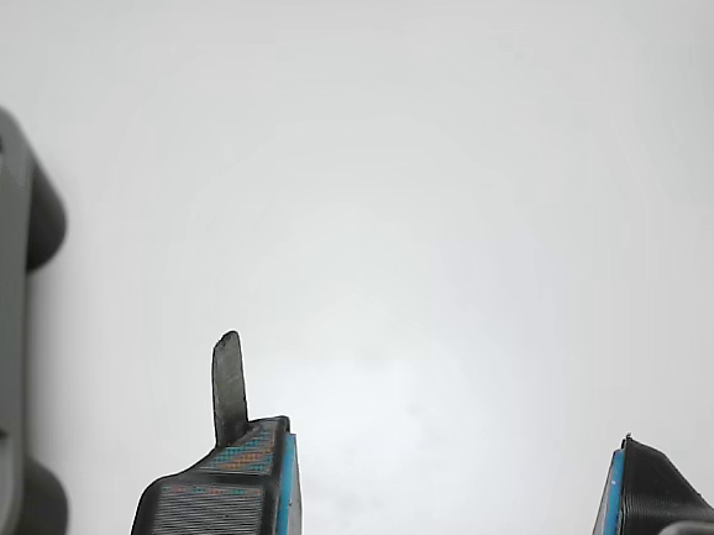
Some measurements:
Give me the depth of pixel x=346, y=226. Tell me briefly.
About 32.1 centimeters from the camera.
What is the direct line distance between pixel x=592, y=387 and pixel x=93, y=53? Tell me briefly.
Around 26.1 centimeters.
From where the camera sits, does pixel x=331, y=523 lie nearer than pixel x=273, y=100?
Yes
